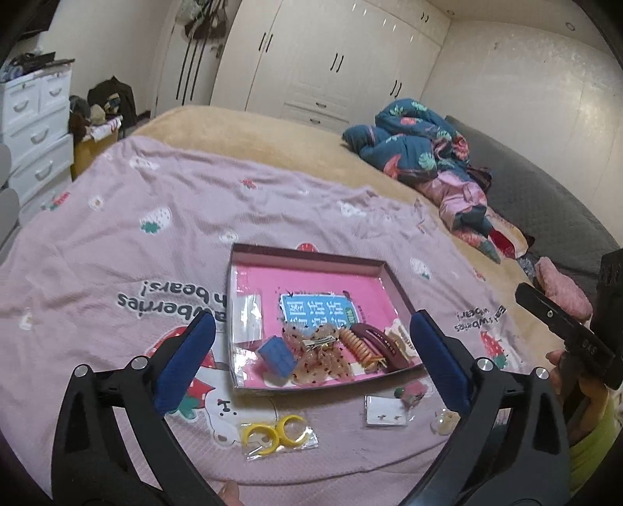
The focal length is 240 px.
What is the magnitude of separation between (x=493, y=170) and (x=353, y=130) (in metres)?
1.158

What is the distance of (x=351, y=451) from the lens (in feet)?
0.656

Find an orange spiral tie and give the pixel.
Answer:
[360,346]

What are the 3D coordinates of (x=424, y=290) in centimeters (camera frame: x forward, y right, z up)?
(48.1, 24.9, -9.3)

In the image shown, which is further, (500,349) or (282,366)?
(500,349)

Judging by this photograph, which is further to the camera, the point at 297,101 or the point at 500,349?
the point at 297,101

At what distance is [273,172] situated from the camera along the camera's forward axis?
2.166ft

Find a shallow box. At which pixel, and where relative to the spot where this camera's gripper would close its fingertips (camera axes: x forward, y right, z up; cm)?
[312, 258], offset (29.0, 0.2, 1.7)

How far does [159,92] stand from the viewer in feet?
7.104

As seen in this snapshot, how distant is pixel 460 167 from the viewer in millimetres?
1189

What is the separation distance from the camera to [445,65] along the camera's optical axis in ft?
6.413

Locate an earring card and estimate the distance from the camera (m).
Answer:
[384,413], 0.245 m

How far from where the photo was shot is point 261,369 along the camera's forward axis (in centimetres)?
25.8

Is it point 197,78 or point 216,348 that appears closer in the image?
point 216,348

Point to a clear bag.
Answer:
[248,317]

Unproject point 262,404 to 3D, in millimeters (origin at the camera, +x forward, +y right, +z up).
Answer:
(222, -54, -175)

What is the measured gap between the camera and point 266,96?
2173mm

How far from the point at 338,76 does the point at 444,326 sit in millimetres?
2692

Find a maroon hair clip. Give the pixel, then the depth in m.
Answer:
[380, 343], 0.321 m

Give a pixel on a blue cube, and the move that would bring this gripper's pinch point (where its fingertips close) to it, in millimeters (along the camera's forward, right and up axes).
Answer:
(277, 355), offset (115, -37, -85)

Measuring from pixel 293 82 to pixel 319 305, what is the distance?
2568mm

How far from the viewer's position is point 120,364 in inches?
7.17

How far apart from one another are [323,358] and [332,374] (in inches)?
0.94
